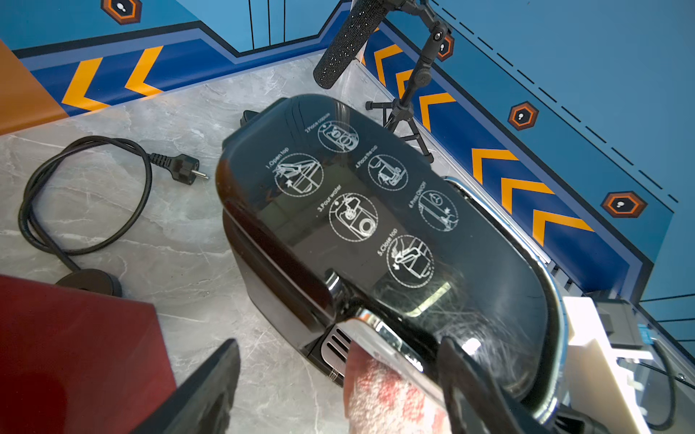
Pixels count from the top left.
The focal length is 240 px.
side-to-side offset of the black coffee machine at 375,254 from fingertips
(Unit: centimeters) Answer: Right 1.6 centimeters
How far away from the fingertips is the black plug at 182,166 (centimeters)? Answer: 33.9 centimeters
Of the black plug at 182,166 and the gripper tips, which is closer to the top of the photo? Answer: The black plug at 182,166
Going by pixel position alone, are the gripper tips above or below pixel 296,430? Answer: Above
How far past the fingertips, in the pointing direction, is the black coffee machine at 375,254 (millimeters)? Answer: 32 millimeters
